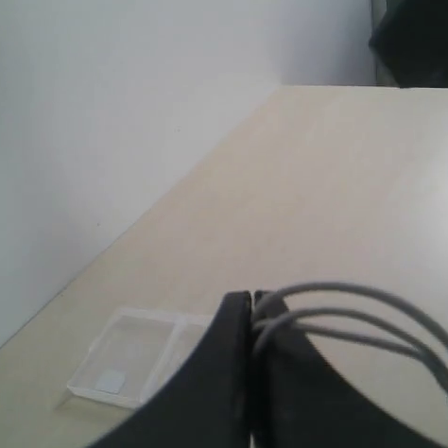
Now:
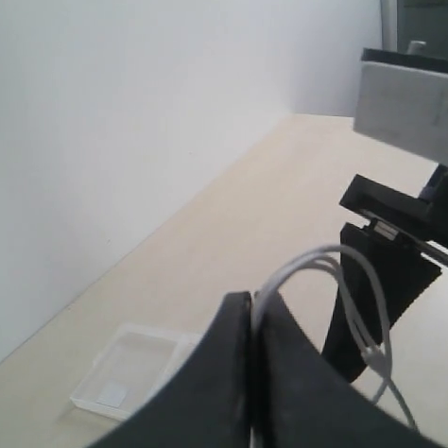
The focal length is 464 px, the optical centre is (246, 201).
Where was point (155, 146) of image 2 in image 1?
[142, 122]
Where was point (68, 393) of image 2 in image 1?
[65, 381]
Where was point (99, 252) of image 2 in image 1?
[90, 236]
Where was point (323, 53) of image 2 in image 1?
[313, 20]
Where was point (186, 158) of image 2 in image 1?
[175, 134]
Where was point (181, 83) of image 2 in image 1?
[166, 55]
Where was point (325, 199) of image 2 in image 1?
[321, 171]
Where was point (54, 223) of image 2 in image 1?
[40, 207]
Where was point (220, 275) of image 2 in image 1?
[216, 253]
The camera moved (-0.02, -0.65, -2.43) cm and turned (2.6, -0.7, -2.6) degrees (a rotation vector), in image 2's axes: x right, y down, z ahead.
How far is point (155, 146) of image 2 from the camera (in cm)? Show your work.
Same point in image 1: (142, 122)
Lens distortion: small
Without the rotation = (142, 122) rotated by (-2.6, 0.7, 2.6) degrees = (152, 139)
Parallax in y = 139 - 146 = -7 px, too small to triangulate
Estimated depth: about 73.0 cm
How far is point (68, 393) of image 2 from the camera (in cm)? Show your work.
Same point in image 1: (65, 381)
Lens distortion: small
Without the rotation = (65, 381) rotated by (-2.6, 0.7, 2.6) degrees = (60, 396)
Parallax in x = 60 - 68 = -8 px, too small to triangulate
Estimated depth: about 53.7 cm
